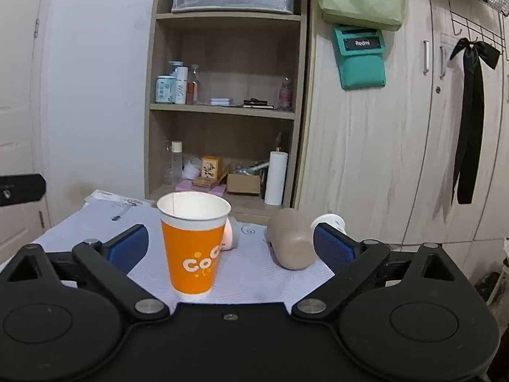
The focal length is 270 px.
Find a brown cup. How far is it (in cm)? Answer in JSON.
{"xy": [290, 243], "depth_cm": 41.5}
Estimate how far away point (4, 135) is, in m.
1.004
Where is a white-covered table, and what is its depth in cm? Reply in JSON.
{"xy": [252, 274], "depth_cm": 41.3}
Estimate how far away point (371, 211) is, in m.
0.753
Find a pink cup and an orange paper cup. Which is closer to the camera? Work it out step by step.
Pink cup: pixel (232, 234), depth ≈ 45.9 cm
Orange paper cup: pixel (194, 247), depth ≈ 31.8 cm
Comparison: 31.8 < 45.9
Closer to the camera: orange paper cup
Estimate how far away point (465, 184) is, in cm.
57.7
